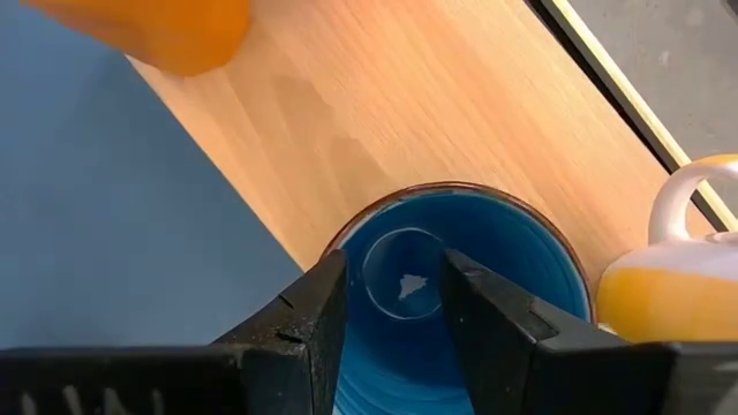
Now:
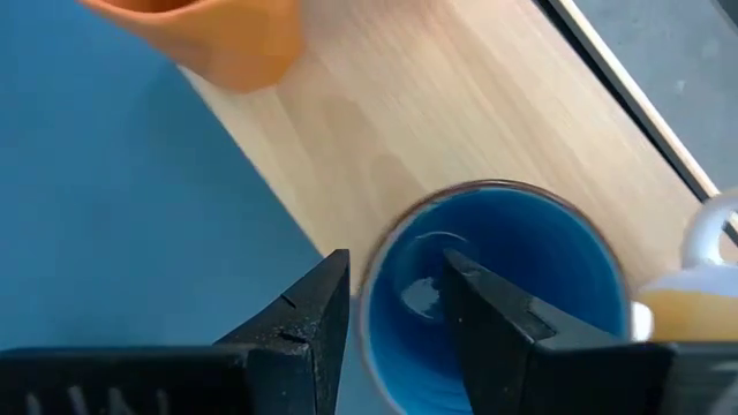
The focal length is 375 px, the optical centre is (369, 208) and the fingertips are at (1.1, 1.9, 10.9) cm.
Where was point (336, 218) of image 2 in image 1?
[293, 204]
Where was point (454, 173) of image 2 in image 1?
[418, 158]
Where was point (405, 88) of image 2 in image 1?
[363, 67]
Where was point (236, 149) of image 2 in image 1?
[186, 135]
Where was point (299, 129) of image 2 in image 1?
[250, 111]
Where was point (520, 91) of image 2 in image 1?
[487, 70]
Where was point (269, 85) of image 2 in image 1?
[218, 67]
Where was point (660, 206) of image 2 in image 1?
[632, 187]
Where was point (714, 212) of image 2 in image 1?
[683, 181]
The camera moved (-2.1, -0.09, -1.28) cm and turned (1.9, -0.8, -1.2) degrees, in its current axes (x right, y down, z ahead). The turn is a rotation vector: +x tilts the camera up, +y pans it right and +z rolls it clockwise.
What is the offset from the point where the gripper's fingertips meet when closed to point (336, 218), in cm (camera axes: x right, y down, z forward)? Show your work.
Match in image 1: (293, 204)
Lens distortion: small
With the camera's turn undone = (293, 204) rotated by (-1.9, 0.8, 1.2) degrees = (298, 215)
Parallax in x = 298 - 336 = -38 px
Pixels from centre = 298 - 369 = -71 px
Depth = (focal length × move right - pixels from centre × move ahead) / parallax = (375 × (-2.1) - (-71) × (-1.28)) / (-38) = (-787.5 - 90.88) / (-38) = -878.38 / (-38) = 23.1 cm
Right of the camera = (x - centre x) × depth / focal length = (336 - 369) × 23.1 / 375 = -2.0 cm
Down from the camera = (y - centre y) × depth / focal length = (218 - 208) × 23.1 / 375 = 0.6 cm
From the fingertips = (right, down, depth) - fingertips = (-2.0, 0.6, 23.1) - (1.1, 1.9, 10.9) = (-3.1, -1.3, 12.2) cm
Is that point where the fingertips would close? no
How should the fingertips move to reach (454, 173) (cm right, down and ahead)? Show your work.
Match in image 1: (418, 158)
Lens distortion: small
With the camera's turn undone = (418, 158) rotated by (-1.9, 0.8, 1.2) degrees = (424, 172)
Parallax in x = 424 - 454 = -30 px
Pixels from centre = 424 - 369 = 55 px
Depth = (focal length × move right - pixels from centre × move ahead) / parallax = (375 × (-2.1) - 55 × (-1.28)) / (-30) = (-787.5 - (-70.4)) / (-30) = -717.1 / (-30) = 23.9 cm
Right of the camera = (x - centre x) × depth / focal length = (454 - 369) × 23.9 / 375 = 5.4 cm
Down from the camera = (y - centre y) × depth / focal length = (173 - 208) × 23.9 / 375 = -2.2 cm
From the fingertips = (right, down, depth) - fingertips = (5.4, -2.2, 23.9) - (1.1, 1.9, 10.9) = (4.3, -4.1, 13.0) cm
Is that point where the fingertips would close? no
